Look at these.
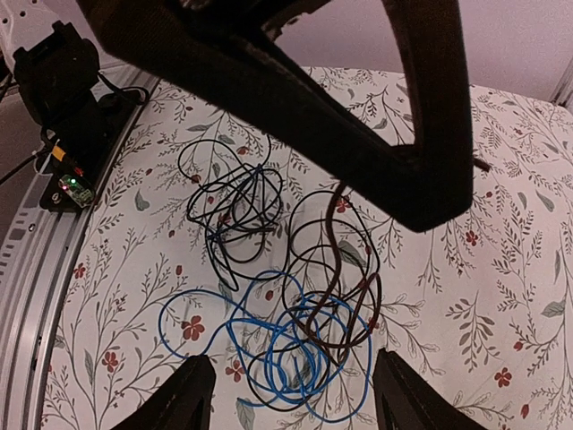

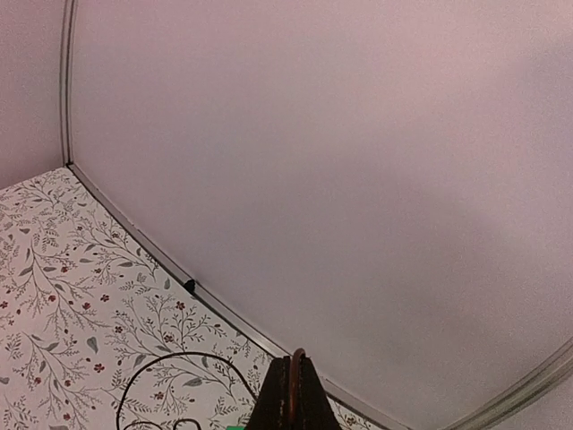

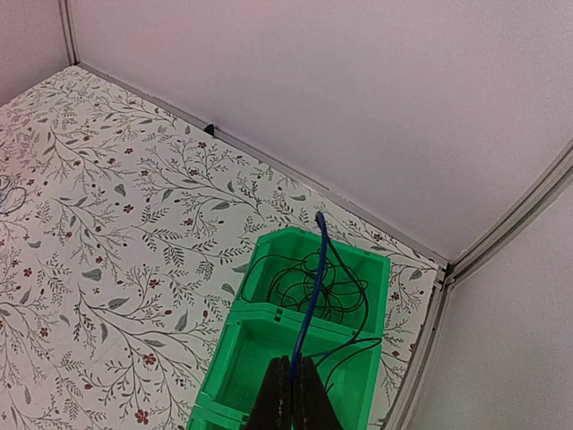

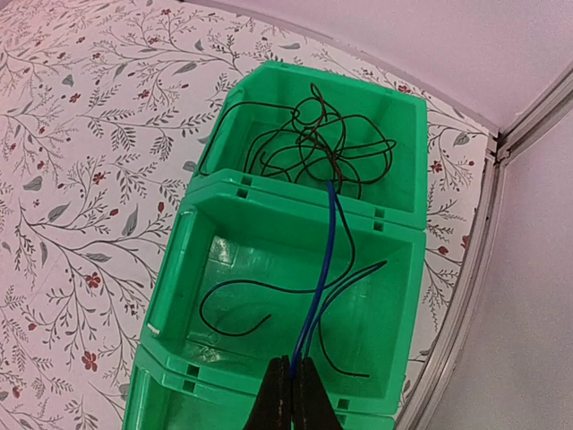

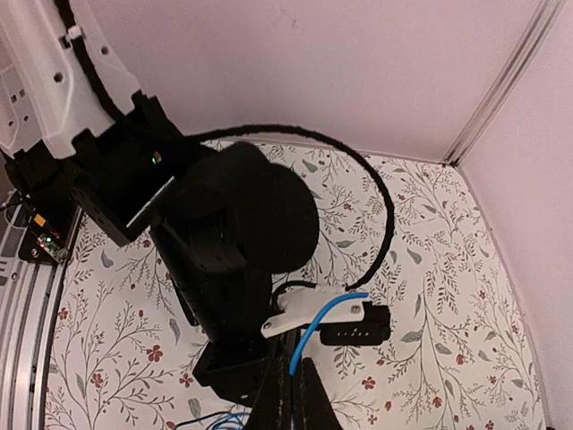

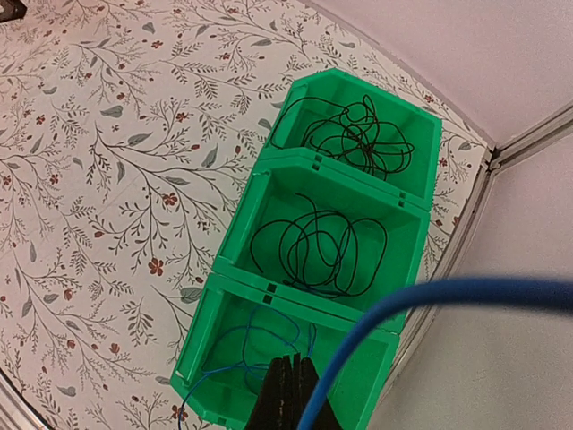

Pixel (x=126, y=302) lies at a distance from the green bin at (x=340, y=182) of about 9.9 inches.
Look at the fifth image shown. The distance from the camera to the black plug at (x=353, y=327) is 8.0 inches.
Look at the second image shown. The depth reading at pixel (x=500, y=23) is 7.7 inches.
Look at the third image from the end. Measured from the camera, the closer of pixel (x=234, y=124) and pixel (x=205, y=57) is pixel (x=234, y=124).
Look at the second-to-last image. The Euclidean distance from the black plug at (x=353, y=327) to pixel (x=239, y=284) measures 3.4 inches.
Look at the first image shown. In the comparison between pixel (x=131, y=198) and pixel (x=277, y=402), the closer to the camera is pixel (x=277, y=402).
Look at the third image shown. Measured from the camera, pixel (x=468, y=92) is 12.9 inches away.
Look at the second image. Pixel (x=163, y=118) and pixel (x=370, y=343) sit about 19.5 inches from each other.
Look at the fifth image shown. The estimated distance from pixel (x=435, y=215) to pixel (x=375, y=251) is 6.4 inches.
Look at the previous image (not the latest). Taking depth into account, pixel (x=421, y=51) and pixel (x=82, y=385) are 27.2 inches apart.
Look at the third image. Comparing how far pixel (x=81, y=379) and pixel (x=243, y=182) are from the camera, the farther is pixel (x=243, y=182).
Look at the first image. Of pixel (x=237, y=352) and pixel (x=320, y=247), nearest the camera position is pixel (x=237, y=352).
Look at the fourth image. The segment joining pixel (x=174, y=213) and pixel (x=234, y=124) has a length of 3.8 inches.
